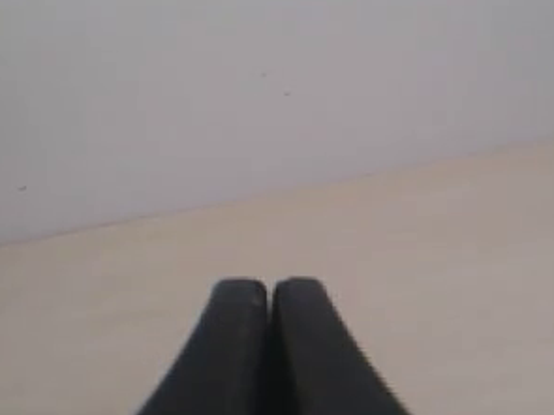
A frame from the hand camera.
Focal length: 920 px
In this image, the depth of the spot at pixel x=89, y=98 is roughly 68.3 cm.
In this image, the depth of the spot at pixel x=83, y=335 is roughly 60.1 cm.
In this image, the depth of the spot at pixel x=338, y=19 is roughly 67.4 cm.
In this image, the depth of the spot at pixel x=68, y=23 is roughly 65.3 cm.
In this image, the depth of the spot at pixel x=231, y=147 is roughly 71.6 cm.
